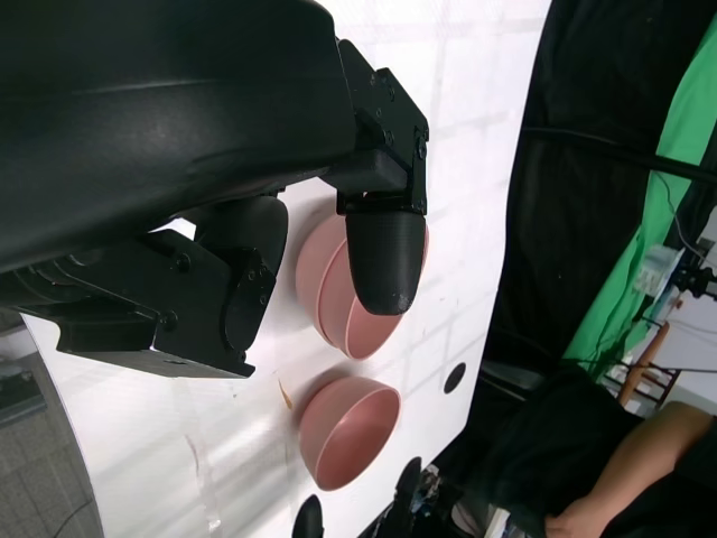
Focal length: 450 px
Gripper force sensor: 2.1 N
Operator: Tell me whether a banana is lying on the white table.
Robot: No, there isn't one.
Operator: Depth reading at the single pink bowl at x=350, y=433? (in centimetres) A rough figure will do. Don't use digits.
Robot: fifty centimetres
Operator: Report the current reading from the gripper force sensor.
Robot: 2.1 N
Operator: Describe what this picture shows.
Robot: A black robotic gripper hangs over a white table with pink bowls on it, while a person's arm, dark fabric and a green cloth are visible off to the side.
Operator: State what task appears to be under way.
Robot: The robot seems to be picking up or stacking pink bowls.
